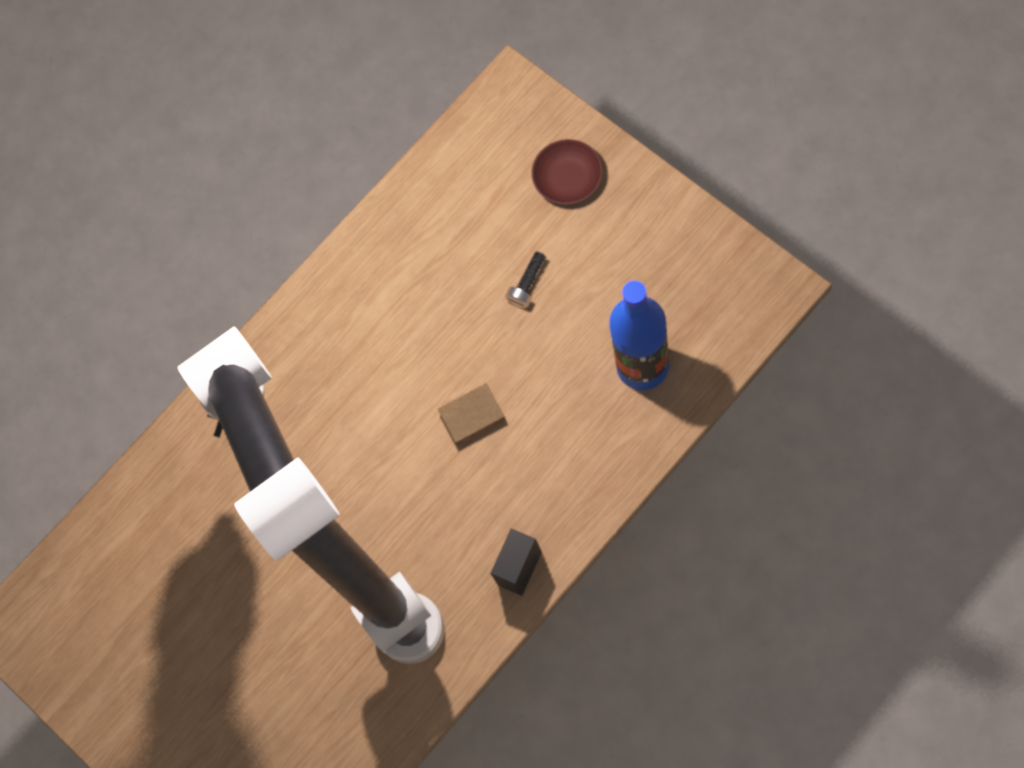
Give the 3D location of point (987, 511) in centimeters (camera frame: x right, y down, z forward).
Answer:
(88.7, 23.8, 304.0)

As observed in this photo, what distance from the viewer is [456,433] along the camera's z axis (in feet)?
7.640

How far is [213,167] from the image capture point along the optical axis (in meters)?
3.438

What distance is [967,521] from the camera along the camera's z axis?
9.971ft

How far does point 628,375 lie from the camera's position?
2.290 meters

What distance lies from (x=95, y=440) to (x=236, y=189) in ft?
1.964

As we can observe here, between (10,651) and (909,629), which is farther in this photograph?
(909,629)

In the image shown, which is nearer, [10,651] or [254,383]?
[254,383]

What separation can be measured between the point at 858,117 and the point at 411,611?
169.0cm

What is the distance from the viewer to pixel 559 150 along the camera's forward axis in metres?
2.455

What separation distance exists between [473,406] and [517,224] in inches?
11.69

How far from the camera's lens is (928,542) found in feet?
9.959

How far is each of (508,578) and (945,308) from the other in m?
1.357

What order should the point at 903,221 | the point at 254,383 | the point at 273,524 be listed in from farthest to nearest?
the point at 903,221, the point at 254,383, the point at 273,524

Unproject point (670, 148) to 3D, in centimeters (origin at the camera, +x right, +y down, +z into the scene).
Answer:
(32.4, -48.2, 333.4)

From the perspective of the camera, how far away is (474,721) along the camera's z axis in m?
3.030

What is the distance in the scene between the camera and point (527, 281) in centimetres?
238.3
